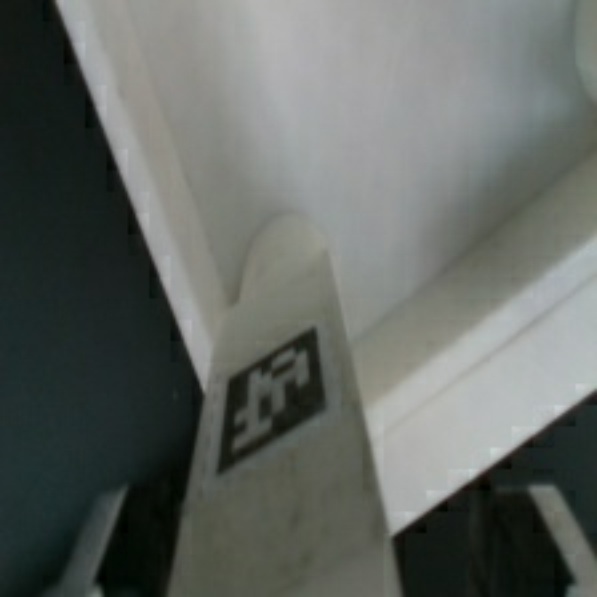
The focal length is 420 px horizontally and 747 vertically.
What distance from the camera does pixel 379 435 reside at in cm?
13.1

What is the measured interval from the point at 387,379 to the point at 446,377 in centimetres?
1.7

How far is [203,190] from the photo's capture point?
0.458ft

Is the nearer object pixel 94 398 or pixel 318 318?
pixel 318 318

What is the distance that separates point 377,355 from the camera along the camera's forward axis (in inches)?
5.59

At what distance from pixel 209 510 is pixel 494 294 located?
0.095m

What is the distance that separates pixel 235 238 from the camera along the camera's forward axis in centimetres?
14.4

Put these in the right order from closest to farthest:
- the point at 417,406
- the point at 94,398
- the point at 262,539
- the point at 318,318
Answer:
the point at 262,539 → the point at 318,318 → the point at 417,406 → the point at 94,398

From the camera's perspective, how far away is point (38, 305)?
0.147 metres

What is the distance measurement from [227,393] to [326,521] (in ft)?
0.126

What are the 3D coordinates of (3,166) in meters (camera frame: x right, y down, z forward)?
(-0.097, -0.023, 0.136)

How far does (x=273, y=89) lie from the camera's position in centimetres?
13.4

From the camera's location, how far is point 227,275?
146 millimetres

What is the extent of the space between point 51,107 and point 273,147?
7.0 centimetres

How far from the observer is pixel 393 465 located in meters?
0.133

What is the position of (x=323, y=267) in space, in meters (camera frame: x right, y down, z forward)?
(0.006, -0.004, 0.110)

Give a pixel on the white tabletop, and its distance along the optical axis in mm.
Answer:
[401,161], 140 mm
